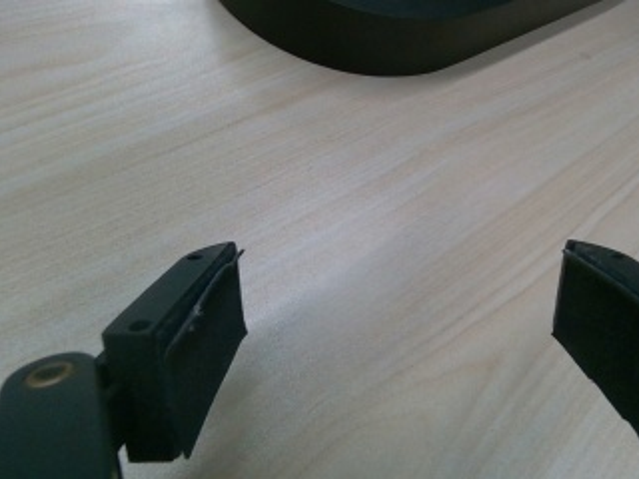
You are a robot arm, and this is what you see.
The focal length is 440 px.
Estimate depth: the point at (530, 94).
About 197 mm.

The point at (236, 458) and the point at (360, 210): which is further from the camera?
The point at (360, 210).

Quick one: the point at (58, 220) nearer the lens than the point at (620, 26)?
Yep.

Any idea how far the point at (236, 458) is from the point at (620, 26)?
About 296 mm.

